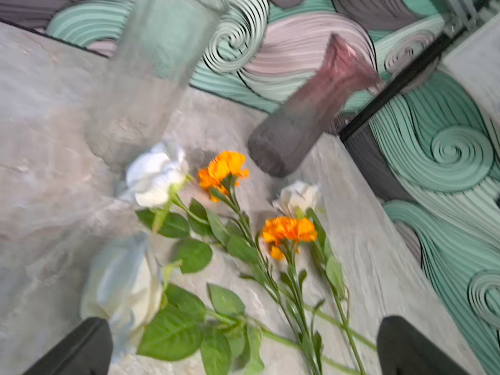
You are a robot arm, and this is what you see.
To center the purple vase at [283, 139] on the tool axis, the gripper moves 2.6 inches right and 3.1 inches down.
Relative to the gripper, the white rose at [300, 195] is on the right.
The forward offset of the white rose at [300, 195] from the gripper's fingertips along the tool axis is 11.7 inches.
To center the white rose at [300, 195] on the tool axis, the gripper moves 3.3 inches right and 5.2 inches down.
